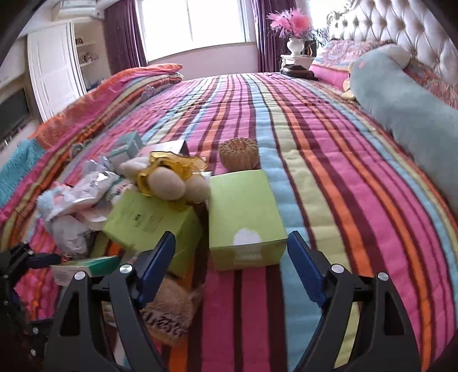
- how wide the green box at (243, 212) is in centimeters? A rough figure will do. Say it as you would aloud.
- Six centimetres.
